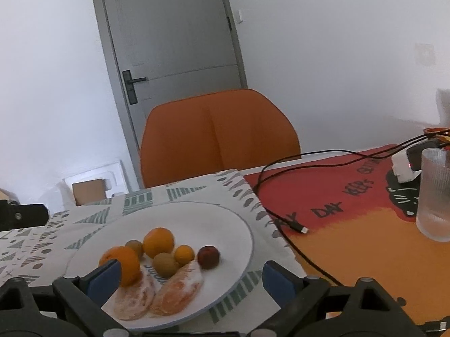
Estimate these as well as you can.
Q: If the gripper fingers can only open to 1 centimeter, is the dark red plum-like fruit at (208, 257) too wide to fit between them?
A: yes
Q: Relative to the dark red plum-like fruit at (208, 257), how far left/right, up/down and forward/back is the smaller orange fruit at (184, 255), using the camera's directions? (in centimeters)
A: 2.5 centimeters to the left, 0.1 centimeters up and 0.7 centimeters forward
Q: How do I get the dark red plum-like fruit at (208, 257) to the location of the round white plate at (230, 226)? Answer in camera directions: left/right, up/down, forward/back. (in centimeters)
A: 2.7 centimeters to the right, 3.0 centimeters up and 2.4 centimeters forward
